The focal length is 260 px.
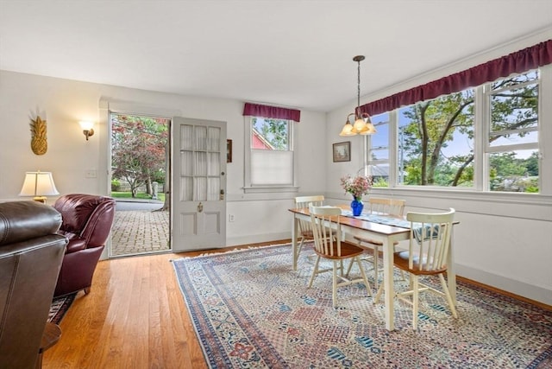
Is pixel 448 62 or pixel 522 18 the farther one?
pixel 448 62

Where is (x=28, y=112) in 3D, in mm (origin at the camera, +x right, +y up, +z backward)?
(-3123, 905, -3340)

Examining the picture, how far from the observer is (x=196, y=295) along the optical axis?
2584 millimetres

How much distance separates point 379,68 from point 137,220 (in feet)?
20.5

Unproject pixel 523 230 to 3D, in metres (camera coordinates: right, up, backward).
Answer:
(2.37, -0.44, -2.52)

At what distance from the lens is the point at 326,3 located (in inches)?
79.7

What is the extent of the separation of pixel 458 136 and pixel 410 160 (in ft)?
2.25

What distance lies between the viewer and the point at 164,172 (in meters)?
9.77

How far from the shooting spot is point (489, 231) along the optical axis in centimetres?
278

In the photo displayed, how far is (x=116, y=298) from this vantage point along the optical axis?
8.27ft

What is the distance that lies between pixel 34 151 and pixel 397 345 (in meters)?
4.45

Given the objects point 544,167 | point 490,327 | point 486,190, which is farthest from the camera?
point 486,190

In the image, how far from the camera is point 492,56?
2734 millimetres

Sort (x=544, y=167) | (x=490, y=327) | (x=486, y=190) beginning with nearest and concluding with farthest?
1. (x=490, y=327)
2. (x=544, y=167)
3. (x=486, y=190)

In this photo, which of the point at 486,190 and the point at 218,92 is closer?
the point at 486,190

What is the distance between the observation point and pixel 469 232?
2.96 m

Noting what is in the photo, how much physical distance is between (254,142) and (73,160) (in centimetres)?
264

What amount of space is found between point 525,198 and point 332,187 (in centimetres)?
291

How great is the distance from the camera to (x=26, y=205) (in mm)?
958

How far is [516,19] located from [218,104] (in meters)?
3.68

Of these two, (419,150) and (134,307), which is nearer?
(134,307)

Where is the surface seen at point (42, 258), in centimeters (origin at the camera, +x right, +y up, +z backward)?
(-83, -26, -93)

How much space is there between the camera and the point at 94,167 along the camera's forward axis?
368 centimetres
